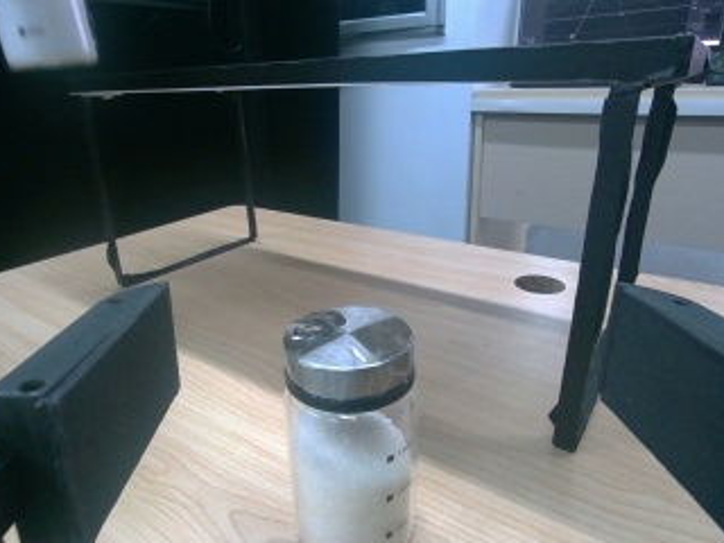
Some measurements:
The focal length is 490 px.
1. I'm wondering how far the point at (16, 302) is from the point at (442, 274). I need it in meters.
~0.553 meters
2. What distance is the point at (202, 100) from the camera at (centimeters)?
~129.0 centimeters
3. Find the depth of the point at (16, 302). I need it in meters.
~0.601 meters
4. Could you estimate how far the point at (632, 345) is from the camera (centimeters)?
~9.2 centimeters
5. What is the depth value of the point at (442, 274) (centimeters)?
~68.5 centimeters
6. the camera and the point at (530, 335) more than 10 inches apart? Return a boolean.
true
